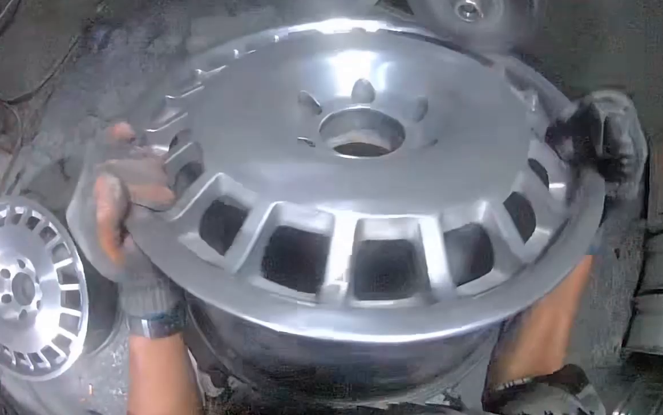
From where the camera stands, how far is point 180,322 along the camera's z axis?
29.8cm

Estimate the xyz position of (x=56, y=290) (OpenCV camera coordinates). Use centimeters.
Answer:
(-62.5, 21.6, 61.7)

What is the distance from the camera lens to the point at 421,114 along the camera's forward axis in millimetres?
376

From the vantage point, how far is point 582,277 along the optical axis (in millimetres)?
288

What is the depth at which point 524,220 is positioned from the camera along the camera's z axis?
253 millimetres

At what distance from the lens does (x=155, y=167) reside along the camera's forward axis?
0.252 m

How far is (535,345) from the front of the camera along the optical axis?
321 mm

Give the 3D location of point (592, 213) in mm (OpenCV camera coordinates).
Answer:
(200, 11, 214)

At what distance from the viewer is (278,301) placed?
0.188 m

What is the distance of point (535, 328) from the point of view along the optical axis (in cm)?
32.4

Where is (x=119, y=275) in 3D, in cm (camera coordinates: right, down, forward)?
(-14.3, 5.0, 20.7)

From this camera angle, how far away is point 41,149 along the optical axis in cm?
88.3
